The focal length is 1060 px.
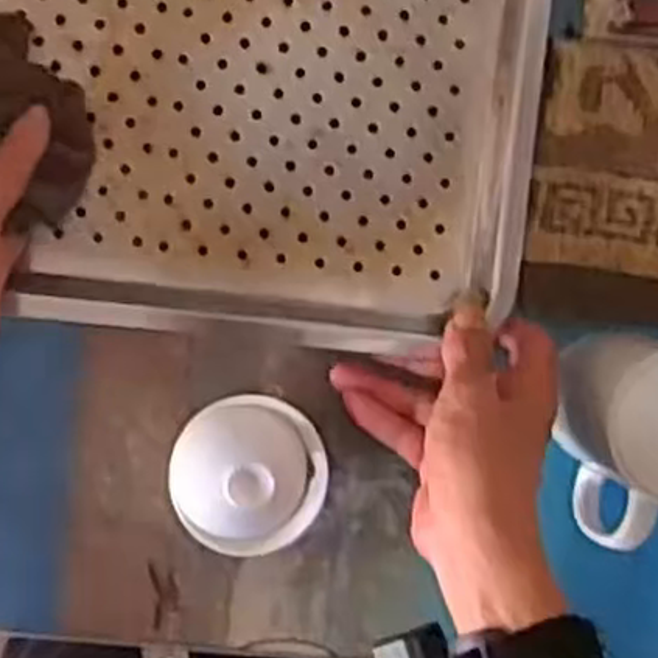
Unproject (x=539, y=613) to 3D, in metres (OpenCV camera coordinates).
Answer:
(0.088, 0.120, 0.467)

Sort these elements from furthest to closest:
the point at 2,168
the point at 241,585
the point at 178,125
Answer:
the point at 241,585 → the point at 178,125 → the point at 2,168

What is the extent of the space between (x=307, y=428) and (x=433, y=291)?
0.101 meters

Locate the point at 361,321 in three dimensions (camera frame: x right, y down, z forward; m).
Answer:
(0.017, -0.005, 0.583)

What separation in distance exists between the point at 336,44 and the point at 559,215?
0.158 meters

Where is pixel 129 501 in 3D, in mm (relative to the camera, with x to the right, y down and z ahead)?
(-111, 96, 590)

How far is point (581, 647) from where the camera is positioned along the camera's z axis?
0.458m

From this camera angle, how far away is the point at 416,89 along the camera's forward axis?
0.572 meters

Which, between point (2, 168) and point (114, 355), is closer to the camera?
point (2, 168)

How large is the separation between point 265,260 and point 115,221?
0.082 metres

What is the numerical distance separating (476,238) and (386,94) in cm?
9.1

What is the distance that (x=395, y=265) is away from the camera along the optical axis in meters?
0.576

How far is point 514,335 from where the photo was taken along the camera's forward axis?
57.3 cm

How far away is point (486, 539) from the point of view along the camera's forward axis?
0.485m

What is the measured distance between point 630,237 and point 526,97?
10.8cm

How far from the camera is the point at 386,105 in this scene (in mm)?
570

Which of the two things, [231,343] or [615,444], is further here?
[231,343]

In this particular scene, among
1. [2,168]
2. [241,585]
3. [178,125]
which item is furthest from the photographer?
[241,585]

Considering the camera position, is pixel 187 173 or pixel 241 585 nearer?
pixel 187 173

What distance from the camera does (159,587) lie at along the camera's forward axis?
23.50 inches

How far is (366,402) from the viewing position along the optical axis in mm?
575

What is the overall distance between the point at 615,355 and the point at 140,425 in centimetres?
25.4

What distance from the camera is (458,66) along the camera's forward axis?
572 mm
